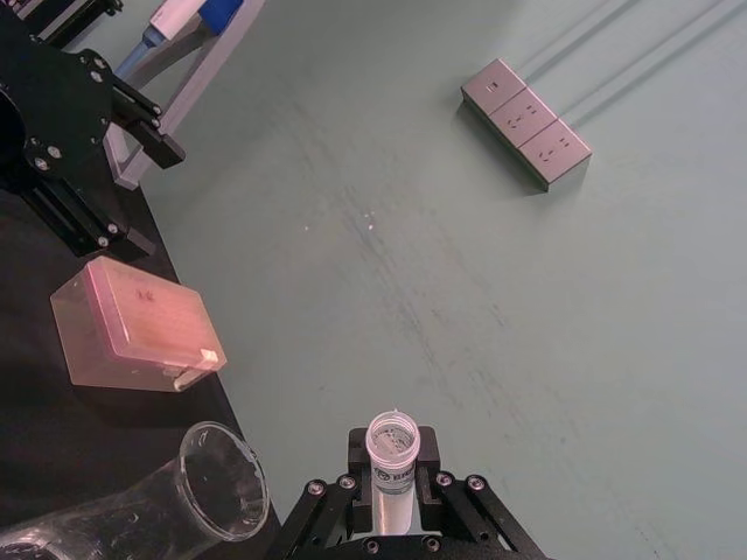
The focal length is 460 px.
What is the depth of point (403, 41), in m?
0.944
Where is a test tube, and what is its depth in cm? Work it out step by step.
Position in the image: (392, 436)
Edge pixels: (371, 472), (413, 472)
Size in pixels = 413 - 371 = 42 px
Physical size ≈ 1.3 cm
Depth = focal length * physical size / size in pixels = 460 * 1.3 / 42 = 14.2 cm
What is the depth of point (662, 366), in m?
0.663
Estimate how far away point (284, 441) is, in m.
0.831
